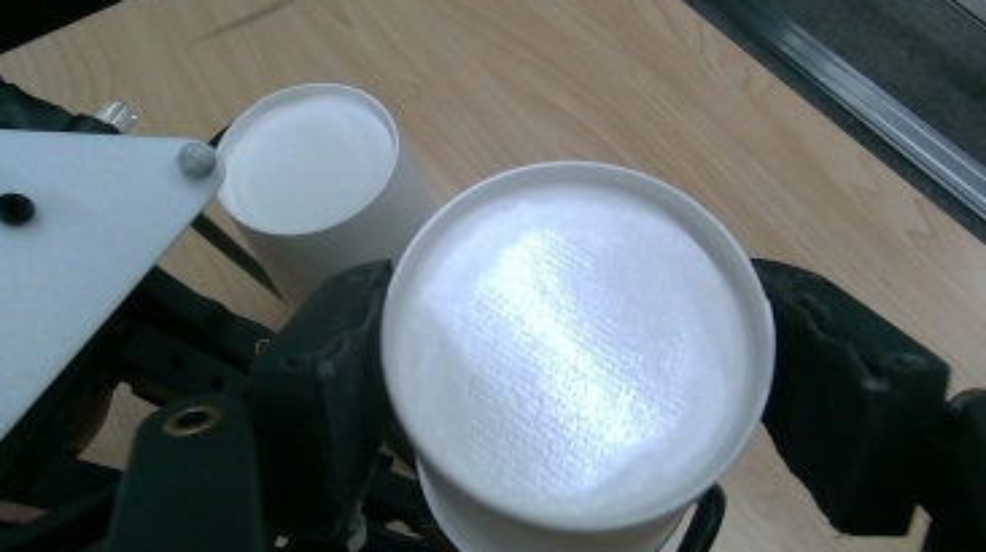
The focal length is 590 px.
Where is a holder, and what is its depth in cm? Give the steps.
Position in the image: (308, 170)
Edge pixels: (238, 225), (401, 141)
Size in pixels = sqrt((401 - 238)^2 + (225 - 141)^2) = 183 px
True size ≈ 5.2 cm
Distance = focal length * true size / size in pixels = 590 * 5.2 / 183 = 16.8 cm
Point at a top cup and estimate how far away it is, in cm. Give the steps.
Position in the image: (559, 281)
Edge pixels: (416, 237), (708, 489)
Size in pixels = sqrt((708 - 416)^2 + (489 - 237)^2) = 386 px
True size ≈ 5.1 cm
Distance = focal length * true size / size in pixels = 590 * 5.1 / 386 = 7.8 cm
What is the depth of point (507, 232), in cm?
8.7
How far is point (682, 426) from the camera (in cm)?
7.5
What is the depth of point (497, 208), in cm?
8.8
